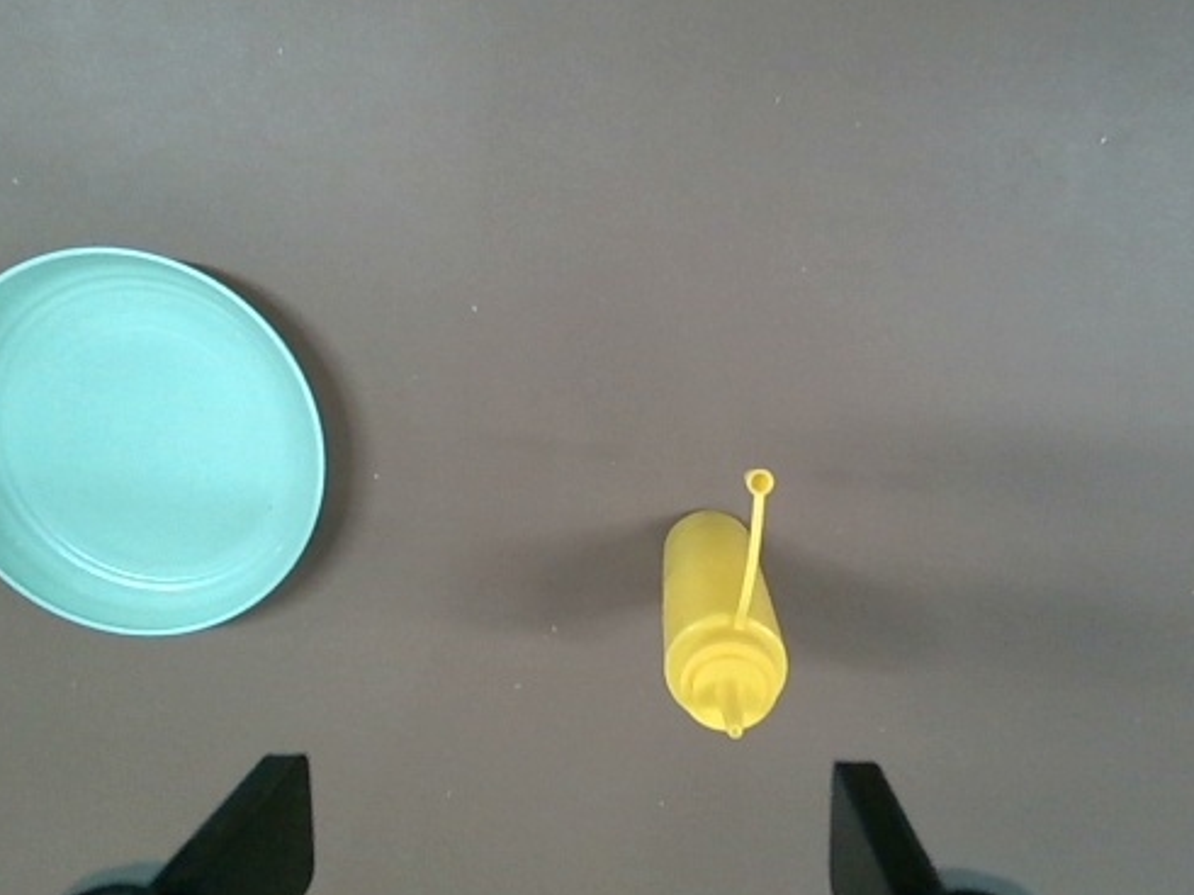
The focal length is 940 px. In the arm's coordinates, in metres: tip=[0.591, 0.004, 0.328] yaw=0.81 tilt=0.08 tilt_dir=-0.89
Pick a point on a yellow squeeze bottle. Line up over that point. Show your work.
Yellow squeeze bottle: pixel (723, 660)
Spot straight below the gripper: (620, 434)
Error right in the picture ~ 0.042 m
Error up in the picture ~ -0.060 m
Picture right, in the arm's axes = (cos(yaw), sin(yaw)) = (cos(0.81), sin(0.81)) = (0.689, 0.724)
Picture up, in the arm's axes = (-sin(yaw), cos(yaw)) = (-0.724, 0.689)
Move = error right * picture right + error up * picture up = 0.042 * (0.689, 0.724) + (-0.060) * (-0.724, 0.689) = (0.072, -0.011) m
New position = tip + move = (0.591, 0.004) + (0.072, -0.011) = (0.663, -0.007) m
Distance to move = sqrt(0.072**2 + (-0.011)**2) = 0.073 m
Lined up to begin with (within 0.02 m)? 0.073 >= 0.02, so no
